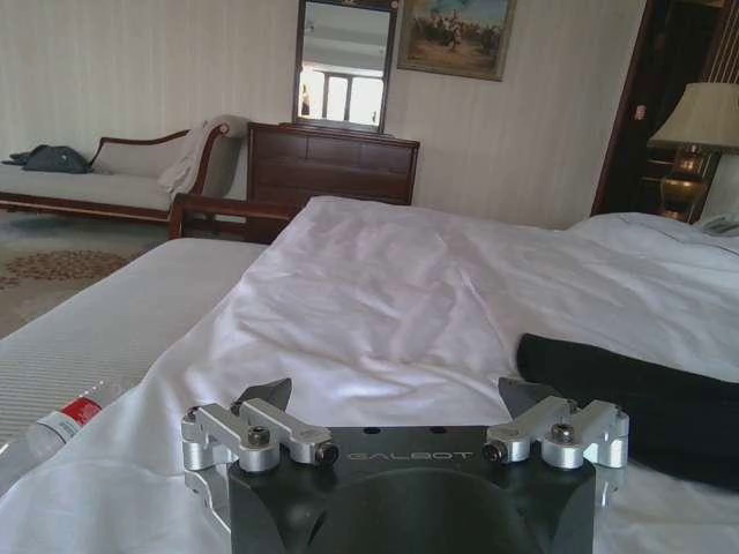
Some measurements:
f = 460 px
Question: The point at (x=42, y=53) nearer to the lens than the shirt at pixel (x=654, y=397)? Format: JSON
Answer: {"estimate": false}

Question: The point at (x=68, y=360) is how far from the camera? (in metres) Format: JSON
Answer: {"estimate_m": 0.775}

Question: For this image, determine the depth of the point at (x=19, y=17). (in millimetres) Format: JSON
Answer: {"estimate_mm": 3170}

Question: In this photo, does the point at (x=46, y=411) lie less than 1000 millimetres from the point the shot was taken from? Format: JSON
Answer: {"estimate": true}

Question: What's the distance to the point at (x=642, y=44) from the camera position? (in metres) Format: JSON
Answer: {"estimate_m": 3.295}

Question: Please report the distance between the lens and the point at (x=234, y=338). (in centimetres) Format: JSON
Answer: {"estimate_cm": 54.2}

